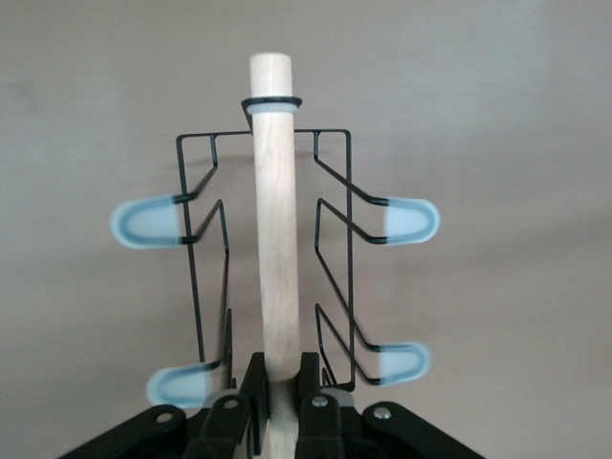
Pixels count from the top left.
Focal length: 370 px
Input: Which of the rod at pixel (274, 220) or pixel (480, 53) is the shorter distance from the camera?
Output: the rod at pixel (274, 220)
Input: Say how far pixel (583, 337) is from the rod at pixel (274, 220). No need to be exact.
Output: 46 cm
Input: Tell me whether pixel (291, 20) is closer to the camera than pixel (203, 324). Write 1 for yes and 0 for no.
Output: 1
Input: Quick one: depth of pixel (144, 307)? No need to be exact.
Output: 41 cm
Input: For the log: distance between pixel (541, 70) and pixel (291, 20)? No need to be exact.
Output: 25 cm
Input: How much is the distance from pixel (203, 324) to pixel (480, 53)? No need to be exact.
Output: 40 cm
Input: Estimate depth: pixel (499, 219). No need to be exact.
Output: 40 cm
